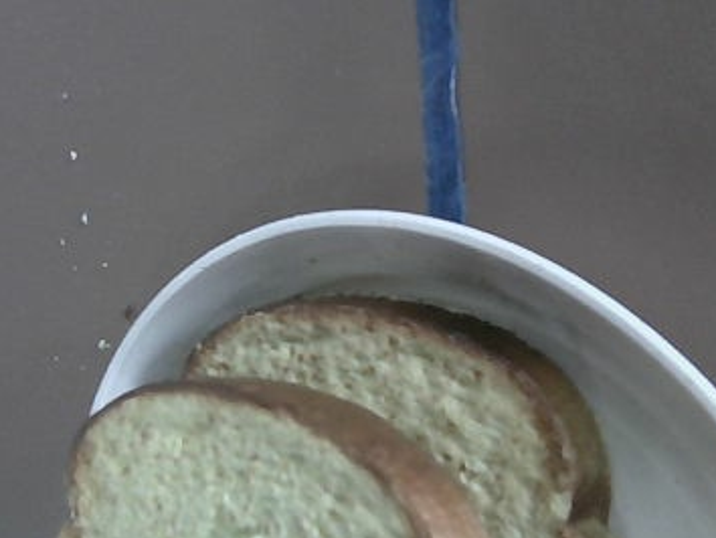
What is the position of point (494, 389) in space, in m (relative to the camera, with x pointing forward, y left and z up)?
(0.174, -0.025, -0.023)

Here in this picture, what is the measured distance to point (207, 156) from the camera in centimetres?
25.0

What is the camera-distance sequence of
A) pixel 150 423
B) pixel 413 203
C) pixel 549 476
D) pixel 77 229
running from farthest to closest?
pixel 77 229, pixel 413 203, pixel 150 423, pixel 549 476

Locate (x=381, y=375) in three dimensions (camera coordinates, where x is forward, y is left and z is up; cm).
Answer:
(18.8, -0.5, -2.1)

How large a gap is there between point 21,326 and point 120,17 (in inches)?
4.30

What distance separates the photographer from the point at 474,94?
0.200 m

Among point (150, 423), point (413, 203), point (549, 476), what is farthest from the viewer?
point (413, 203)

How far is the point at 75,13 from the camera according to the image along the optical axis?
277 millimetres

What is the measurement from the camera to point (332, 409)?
6.86 inches

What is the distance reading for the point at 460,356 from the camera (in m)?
0.178

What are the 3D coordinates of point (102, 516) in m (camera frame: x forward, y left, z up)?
(0.201, 0.055, -0.054)

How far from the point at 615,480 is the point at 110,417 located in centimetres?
10.7

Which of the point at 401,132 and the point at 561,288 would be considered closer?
the point at 561,288

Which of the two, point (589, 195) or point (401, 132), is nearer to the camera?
point (589, 195)

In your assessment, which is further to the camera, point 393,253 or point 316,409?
point 393,253

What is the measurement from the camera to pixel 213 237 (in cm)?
25.1

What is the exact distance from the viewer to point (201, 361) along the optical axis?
22.0 centimetres

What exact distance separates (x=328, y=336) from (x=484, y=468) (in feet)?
0.139

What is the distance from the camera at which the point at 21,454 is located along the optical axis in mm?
315

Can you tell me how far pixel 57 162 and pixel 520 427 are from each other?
0.180m

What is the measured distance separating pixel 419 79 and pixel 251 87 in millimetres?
51

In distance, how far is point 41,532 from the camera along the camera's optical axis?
31.1 cm

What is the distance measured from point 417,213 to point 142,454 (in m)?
0.079
